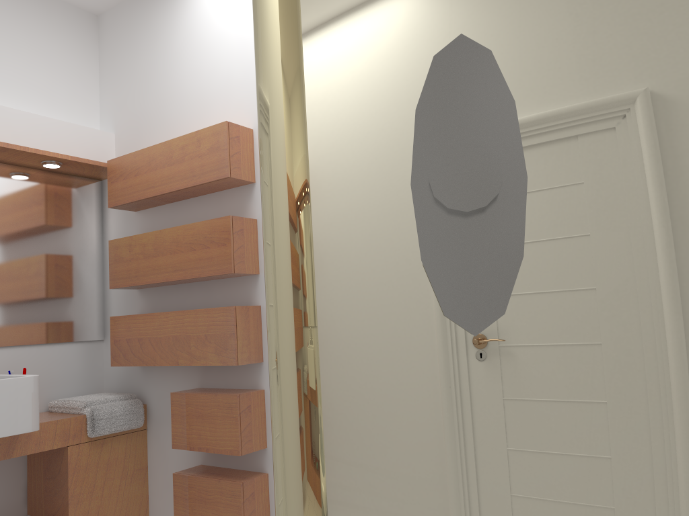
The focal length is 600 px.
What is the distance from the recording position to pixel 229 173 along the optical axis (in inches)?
99.5

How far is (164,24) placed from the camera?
308 cm

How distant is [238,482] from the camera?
7.89 ft

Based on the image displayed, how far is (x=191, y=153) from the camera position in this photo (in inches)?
105

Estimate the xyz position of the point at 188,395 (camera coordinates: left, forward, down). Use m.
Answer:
(0.68, 2.60, 0.60)

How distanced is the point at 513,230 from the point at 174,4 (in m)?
3.25

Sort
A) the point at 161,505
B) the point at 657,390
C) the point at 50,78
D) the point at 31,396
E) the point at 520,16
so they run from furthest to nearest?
the point at 50,78 > the point at 161,505 > the point at 31,396 > the point at 520,16 > the point at 657,390

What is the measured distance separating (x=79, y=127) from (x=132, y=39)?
569 millimetres

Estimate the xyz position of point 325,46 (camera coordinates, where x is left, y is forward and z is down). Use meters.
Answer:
(0.01, 0.23, -0.08)

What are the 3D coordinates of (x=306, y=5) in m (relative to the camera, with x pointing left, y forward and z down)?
(0.01, 0.24, -0.10)

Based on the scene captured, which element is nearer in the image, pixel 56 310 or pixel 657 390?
pixel 657 390

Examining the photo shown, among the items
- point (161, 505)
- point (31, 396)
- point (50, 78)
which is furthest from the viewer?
point (50, 78)

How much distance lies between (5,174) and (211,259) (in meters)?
1.21

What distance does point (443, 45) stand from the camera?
8.9 inches

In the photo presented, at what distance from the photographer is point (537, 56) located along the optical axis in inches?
8.6

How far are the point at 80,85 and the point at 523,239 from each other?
357 cm

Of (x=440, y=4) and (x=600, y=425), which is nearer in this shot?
(x=600, y=425)

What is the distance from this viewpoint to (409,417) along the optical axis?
0.21 m

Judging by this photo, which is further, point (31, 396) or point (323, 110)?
point (31, 396)

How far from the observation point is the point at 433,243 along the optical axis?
0.21 metres

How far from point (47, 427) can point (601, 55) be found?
2.87m

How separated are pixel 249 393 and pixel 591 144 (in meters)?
2.40

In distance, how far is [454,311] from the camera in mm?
209
